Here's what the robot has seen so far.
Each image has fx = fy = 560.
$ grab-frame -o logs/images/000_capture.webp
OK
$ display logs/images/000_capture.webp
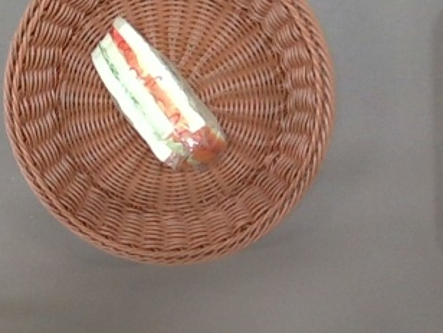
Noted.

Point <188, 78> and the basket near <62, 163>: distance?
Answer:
14.7 centimeters
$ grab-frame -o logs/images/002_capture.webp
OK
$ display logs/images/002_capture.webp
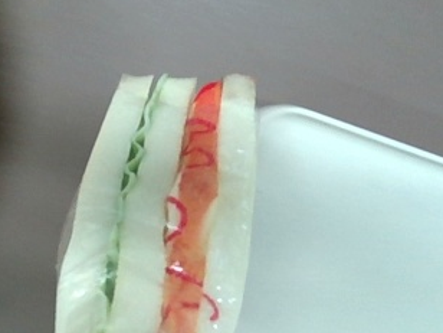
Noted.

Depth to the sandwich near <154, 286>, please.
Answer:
13.9 centimeters
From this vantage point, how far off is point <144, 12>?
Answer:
29.7 centimeters
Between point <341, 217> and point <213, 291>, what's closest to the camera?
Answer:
point <213, 291>
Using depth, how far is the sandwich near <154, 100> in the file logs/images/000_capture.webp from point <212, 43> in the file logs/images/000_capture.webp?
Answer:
10.6 centimeters
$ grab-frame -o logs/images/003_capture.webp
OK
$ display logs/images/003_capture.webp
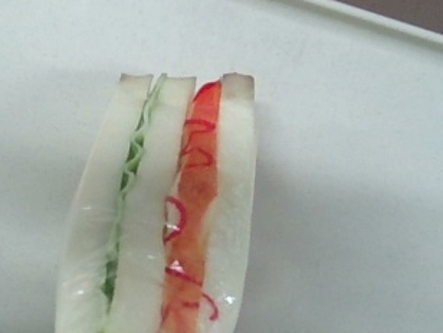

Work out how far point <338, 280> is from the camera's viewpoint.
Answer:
25.8 centimeters
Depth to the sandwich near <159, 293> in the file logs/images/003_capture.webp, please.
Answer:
13.5 centimeters
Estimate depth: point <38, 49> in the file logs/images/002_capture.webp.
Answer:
29.7 centimeters
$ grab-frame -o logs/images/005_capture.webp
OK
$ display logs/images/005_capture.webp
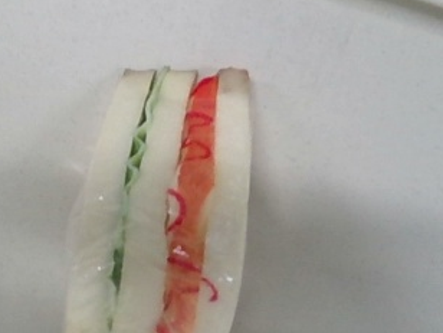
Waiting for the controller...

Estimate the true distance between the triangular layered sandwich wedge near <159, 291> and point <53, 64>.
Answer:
10.9 centimeters
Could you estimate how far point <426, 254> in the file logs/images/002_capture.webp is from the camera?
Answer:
32.7 centimeters
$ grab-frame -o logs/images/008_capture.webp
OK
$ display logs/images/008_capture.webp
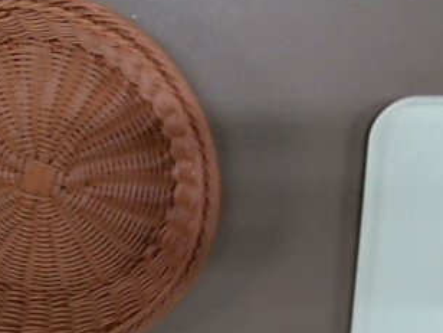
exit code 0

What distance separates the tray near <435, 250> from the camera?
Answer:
49.6 centimeters
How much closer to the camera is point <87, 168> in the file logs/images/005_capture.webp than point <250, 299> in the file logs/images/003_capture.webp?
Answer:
4.1 centimeters
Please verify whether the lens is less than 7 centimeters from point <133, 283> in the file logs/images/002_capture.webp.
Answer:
no
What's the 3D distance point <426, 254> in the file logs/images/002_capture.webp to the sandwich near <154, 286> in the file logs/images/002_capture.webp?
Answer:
23.2 centimeters
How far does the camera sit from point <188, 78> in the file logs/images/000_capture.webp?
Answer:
53.1 centimeters
